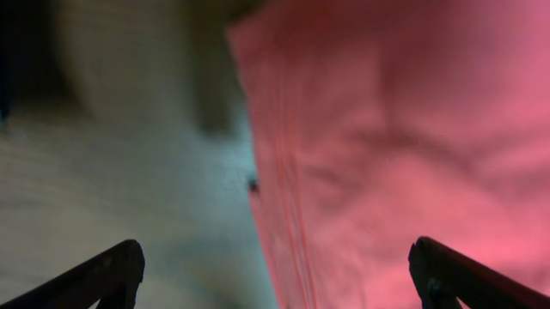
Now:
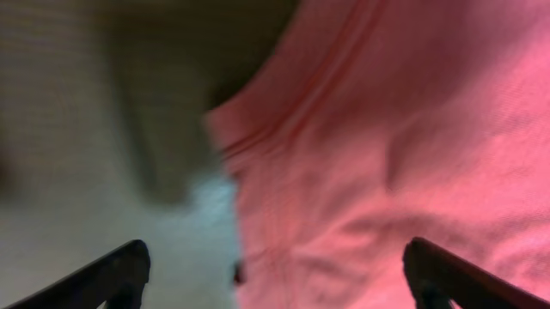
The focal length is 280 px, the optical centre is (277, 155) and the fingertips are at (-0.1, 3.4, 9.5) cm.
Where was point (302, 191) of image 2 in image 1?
[305, 102]
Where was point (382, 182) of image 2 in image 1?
[376, 94]
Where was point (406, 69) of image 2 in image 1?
out of view
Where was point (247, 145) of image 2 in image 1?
[260, 57]
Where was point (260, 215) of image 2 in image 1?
[270, 125]
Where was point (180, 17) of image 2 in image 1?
out of view
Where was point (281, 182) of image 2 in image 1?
[287, 92]
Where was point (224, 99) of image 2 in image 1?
[243, 12]
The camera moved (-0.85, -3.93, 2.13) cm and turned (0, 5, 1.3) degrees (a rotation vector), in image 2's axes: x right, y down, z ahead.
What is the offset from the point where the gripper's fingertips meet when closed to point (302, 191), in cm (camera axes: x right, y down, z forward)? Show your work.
Same point in image 1: (305, 102)
Lens distortion: small
Corrected for the turn = (305, 102) rotated by (0, -5, -1.3) degrees = (279, 102)
Parallax in y = 102 - 191 = -89 px
Pixels from centre = 102 - 155 = -53 px
Depth = (focal length * move down - pixels from centre * move ahead) / parallax = (280 * (-3.93) - (-53) * 2.13) / (-89) = (-1100.4 - (-112.89)) / (-89) = -987.51 / (-89) = 11.1 cm
Right of the camera = (x - centre x) * depth / focal length = (302 - 277) * 11.1 / 280 = 1.0 cm
Down from the camera = (y - centre y) * depth / focal length = (191 - 155) * 11.1 / 280 = 1.4 cm
From the fingertips = (right, down, depth) - fingertips = (1.0, 1.4, 11.1) - (-0.1, 3.4, 9.5) = (1.1, -2.0, 1.6) cm
Between the fingers? no
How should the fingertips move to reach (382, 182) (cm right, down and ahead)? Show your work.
Same point in image 1: (376, 94)
Lens distortion: small
Corrected for the turn = (376, 94) rotated by (0, -5, -1.3) degrees = (348, 94)
Parallax in y = 94 - 182 = -88 px
Pixels from centre = 94 - 155 = -61 px
Depth = (focal length * move down - pixels from centre * move ahead) / parallax = (280 * (-3.93) - (-61) * 2.13) / (-88) = (-1100.4 - (-129.93)) / (-88) = -970.47 / (-88) = 11.0 cm
Right of the camera = (x - centre x) * depth / focal length = (382 - 277) * 11.0 / 280 = 4.1 cm
Down from the camera = (y - centre y) * depth / focal length = (182 - 155) * 11.0 / 280 = 1.1 cm
From the fingertips = (right, down, depth) - fingertips = (4.1, 1.1, 11.0) - (-0.1, 3.4, 9.5) = (4.2, -2.3, 1.5) cm
Between the fingers? no
